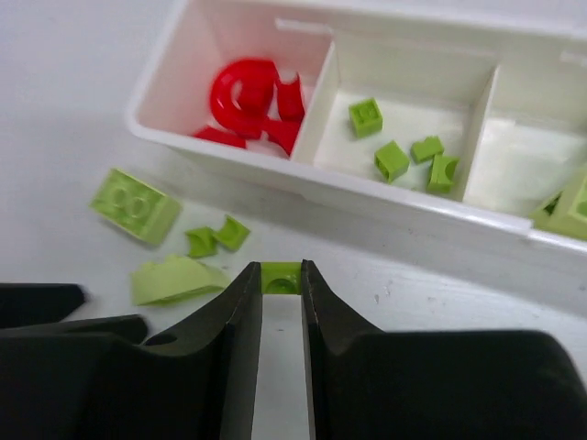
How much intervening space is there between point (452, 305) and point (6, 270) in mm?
301

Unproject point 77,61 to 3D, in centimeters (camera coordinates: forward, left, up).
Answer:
(29.6, 18.0, 13.3)

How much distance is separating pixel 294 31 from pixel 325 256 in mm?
131

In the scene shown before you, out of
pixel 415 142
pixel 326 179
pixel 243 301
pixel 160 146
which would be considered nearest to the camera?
pixel 243 301

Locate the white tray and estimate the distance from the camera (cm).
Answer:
(366,199), 17.1 cm

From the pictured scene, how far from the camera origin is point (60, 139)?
28.0 centimetres

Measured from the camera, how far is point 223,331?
8.2 centimetres

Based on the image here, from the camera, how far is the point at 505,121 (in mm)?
209

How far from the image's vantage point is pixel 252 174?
8.19 inches

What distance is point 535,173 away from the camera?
20.1cm

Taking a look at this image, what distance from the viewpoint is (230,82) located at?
0.772ft

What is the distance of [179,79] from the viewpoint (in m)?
0.214

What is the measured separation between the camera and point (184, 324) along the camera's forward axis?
0.281 ft

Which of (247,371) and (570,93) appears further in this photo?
(570,93)

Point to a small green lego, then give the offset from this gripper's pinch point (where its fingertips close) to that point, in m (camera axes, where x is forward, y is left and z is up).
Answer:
(281,279), offset (-0.017, 0.000, -0.001)

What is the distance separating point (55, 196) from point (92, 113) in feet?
0.230

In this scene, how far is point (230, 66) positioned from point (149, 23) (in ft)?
0.365

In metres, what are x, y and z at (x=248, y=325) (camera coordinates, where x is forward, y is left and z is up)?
(0.117, 0.015, -0.033)
